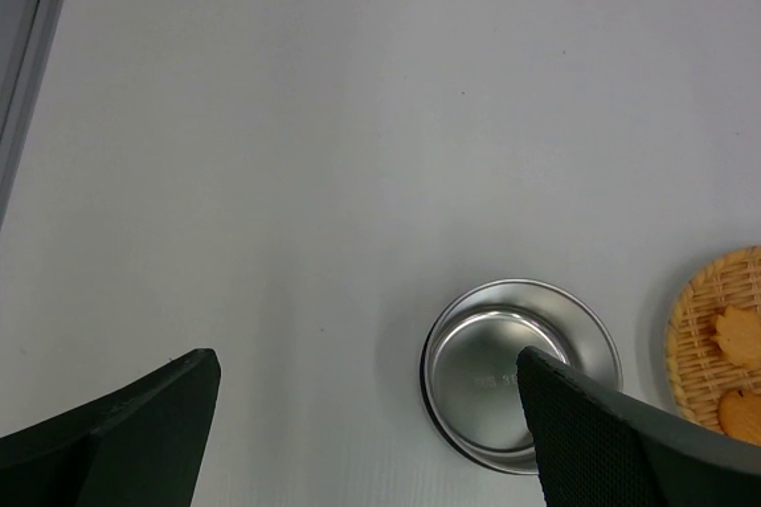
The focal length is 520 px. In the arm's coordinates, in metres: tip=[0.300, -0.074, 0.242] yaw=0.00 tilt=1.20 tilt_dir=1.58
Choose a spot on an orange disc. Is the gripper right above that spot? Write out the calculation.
Orange disc: pixel (749, 418)
Spot straight below the gripper: (370, 426)
Gap right in the picture ≈ 0.252 m
Gap up in the picture ≈ 0.003 m
Picture right, in the arm's axes = (cos(yaw), sin(yaw)) = (cos(0.00), sin(0.00)) = (1.000, 0.000)
Picture up, in the arm's axes = (-sin(yaw), cos(yaw)) = (0.000, 1.000)
Move = gap right × picture right + gap up × picture up = 0.252 × (1.000, 0.000) + 0.003 × (0.000, 1.000) = (0.252, 0.003) m
Target = tip + move = (0.300, -0.074) + (0.252, 0.003) = (0.552, -0.071) m
Length of the move = √(0.252² + 0.003²) = 0.252 m
Lined up (within 0.02 m)? 0.252 ≥ 0.02, so no
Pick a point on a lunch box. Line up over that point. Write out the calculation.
Lunch box: pixel (479, 380)
Spot straight below the gripper: (370, 426)
Gap right in the picture ≈ 0.078 m
Gap up in the picture ≈ 0.031 m
Picture right, in the arm's axes = (cos(yaw), sin(yaw)) = (cos(0.00), sin(0.00)) = (1.000, 0.000)
Picture up, in the arm's axes = (-sin(yaw), cos(yaw)) = (0.000, 1.000)
Move = gap right × picture right + gap up × picture up = 0.078 × (1.000, 0.000) + 0.031 × (0.000, 1.000) = (0.078, 0.031) m
Target = tip + move = (0.300, -0.074) + (0.078, 0.031) = (0.378, -0.043) m
Length of the move = √(0.078² + 0.031²) = 0.084 m
Already lined up (within 0.02 m)? 0.084 ≥ 0.02, so no
